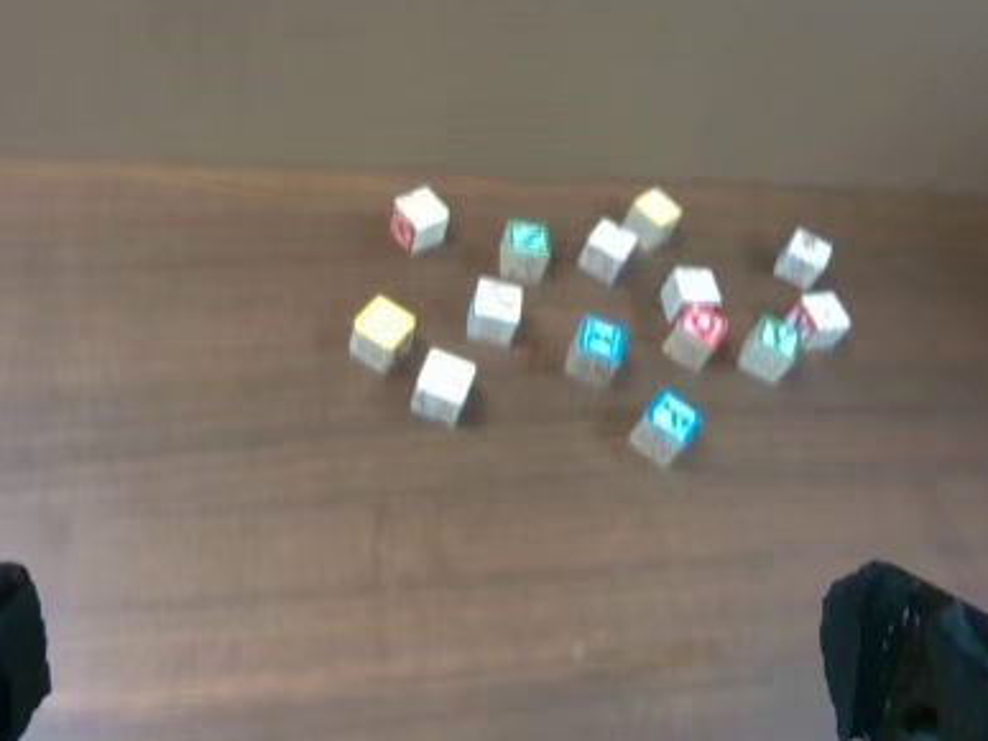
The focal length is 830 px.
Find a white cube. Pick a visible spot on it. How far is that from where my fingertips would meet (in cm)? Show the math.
Where the fingertips would meet: pixel (439, 605), depth: about 9.5 cm
White cube: pixel (450, 371), depth: about 50.4 cm
Forward = object depth - fingertip depth = 50.4 - 9.5 = 40.9 cm
Right of the fingertips: about 0.3 cm
Down from the fingertips: about 0.3 cm
Distance = sqrt(forward^2 + right^2 + down^2) = sqrt(40.9^2 + 0.3^2 + 0.3^2) = 40.9 cm
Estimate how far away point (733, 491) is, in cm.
52.3
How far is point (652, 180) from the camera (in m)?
0.70
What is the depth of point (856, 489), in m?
0.54
